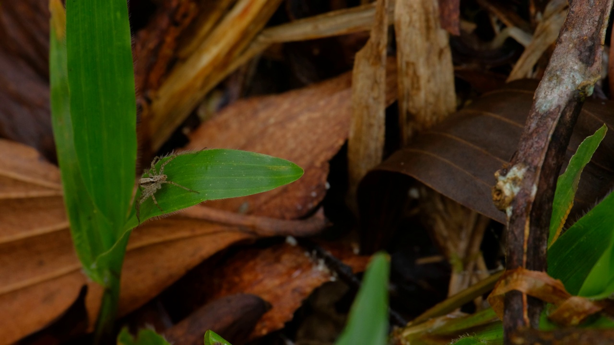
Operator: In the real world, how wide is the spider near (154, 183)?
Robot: 1.2cm
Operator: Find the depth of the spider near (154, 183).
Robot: 14.8cm
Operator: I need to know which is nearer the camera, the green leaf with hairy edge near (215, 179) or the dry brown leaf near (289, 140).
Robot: The green leaf with hairy edge
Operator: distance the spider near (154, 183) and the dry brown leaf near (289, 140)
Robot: 4.8cm
